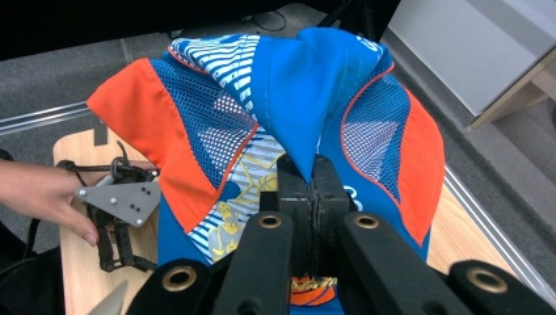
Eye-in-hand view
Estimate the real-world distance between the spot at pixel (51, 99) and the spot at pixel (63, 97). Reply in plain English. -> That's roughly 45 millimeters.
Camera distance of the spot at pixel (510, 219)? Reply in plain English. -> Its depth is about 1173 millimeters.
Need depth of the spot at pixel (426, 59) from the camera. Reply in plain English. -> Its depth is about 1491 millimeters.
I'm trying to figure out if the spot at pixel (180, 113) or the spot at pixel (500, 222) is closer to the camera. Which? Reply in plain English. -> Going with the spot at pixel (180, 113).
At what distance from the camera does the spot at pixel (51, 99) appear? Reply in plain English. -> Roughly 1242 millimeters from the viewpoint.
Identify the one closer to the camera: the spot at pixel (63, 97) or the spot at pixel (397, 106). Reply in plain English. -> Closer: the spot at pixel (397, 106)
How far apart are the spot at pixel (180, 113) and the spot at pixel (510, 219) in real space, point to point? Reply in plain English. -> That's roughly 1477 millimeters.
